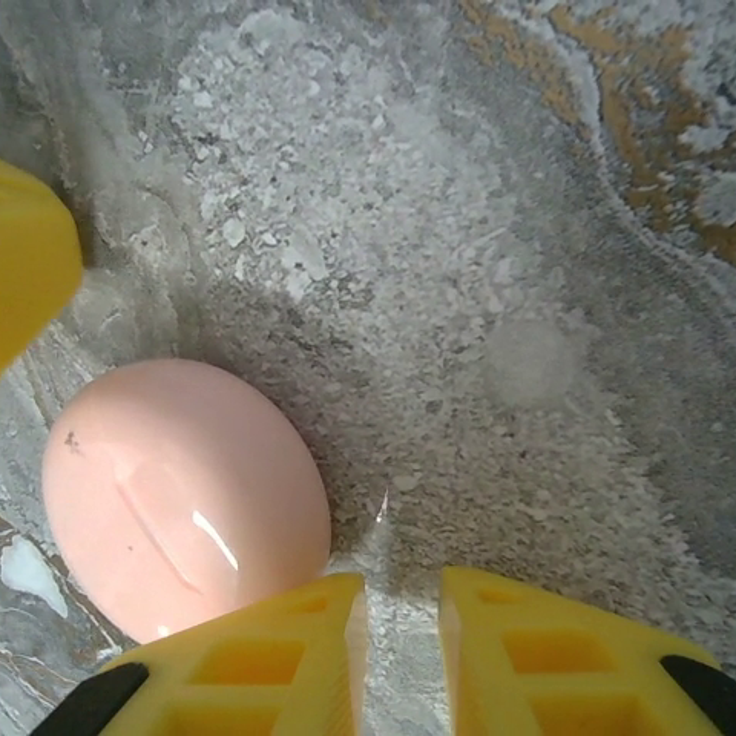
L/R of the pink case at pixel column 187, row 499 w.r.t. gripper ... Left.
